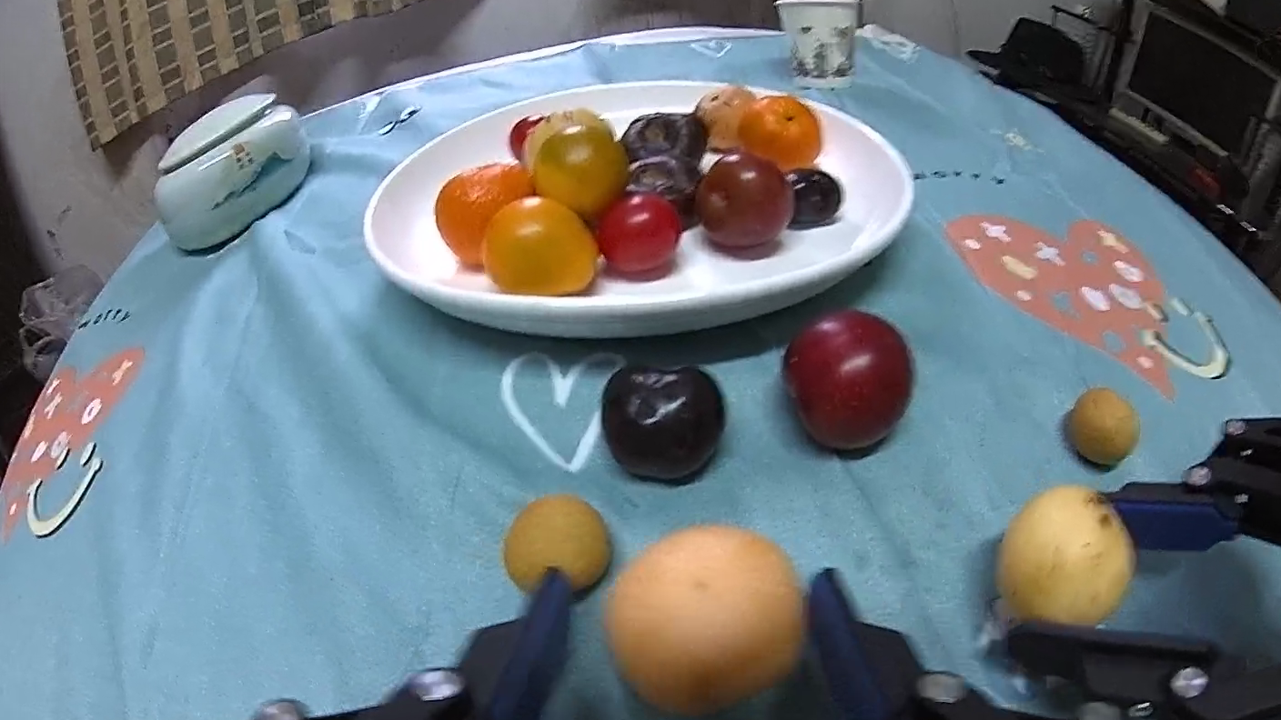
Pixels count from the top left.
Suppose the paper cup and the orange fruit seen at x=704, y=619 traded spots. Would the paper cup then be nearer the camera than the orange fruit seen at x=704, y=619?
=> Yes.
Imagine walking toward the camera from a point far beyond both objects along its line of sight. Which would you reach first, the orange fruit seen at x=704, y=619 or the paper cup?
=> The paper cup.
